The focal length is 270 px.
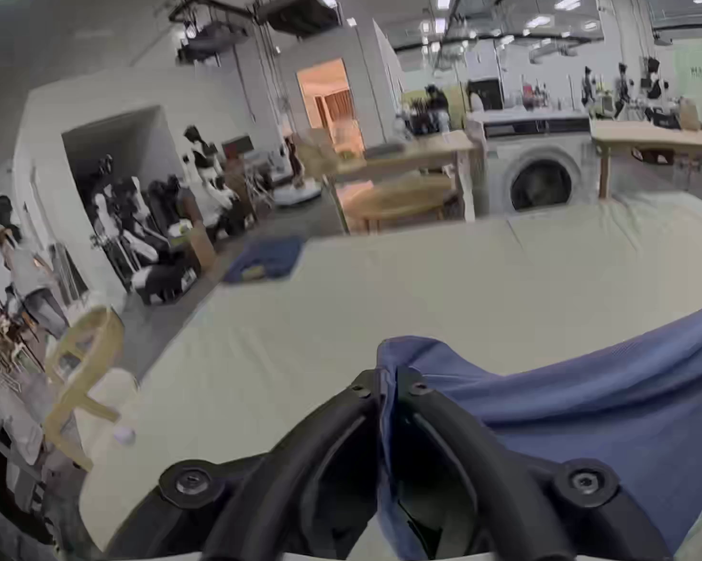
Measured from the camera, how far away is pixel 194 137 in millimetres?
2773

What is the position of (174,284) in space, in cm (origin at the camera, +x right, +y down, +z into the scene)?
(-165.0, 7.8, 223.1)

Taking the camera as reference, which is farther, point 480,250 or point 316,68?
point 316,68

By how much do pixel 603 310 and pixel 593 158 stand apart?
108.7 cm

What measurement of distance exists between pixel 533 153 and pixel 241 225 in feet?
10.797

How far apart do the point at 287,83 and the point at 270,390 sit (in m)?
6.488

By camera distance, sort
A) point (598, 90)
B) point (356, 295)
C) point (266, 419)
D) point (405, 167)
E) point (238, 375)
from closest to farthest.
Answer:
1. point (266, 419)
2. point (238, 375)
3. point (356, 295)
4. point (405, 167)
5. point (598, 90)

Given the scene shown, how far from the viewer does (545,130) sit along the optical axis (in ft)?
2.874

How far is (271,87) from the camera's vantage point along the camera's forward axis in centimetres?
465.1

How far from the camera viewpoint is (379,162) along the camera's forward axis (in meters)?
1.253

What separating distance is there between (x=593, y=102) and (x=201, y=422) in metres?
7.152

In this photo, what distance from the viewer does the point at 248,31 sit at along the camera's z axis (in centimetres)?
376.1

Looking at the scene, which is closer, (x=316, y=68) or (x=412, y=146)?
(x=412, y=146)

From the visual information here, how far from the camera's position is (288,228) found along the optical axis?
2980mm

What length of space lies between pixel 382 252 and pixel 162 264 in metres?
2.397

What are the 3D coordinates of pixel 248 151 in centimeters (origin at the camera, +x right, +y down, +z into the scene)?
(-208.6, -247.0, 476.5)

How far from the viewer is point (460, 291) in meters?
0.572

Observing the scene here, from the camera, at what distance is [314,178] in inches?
53.74

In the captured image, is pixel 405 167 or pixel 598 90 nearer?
pixel 405 167

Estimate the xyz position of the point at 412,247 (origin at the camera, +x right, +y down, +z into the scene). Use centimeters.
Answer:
(18.4, -9.6, 79.4)

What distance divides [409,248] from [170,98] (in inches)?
199.18

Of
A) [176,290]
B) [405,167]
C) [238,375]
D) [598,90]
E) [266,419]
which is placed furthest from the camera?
[598,90]

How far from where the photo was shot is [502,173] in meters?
1.065
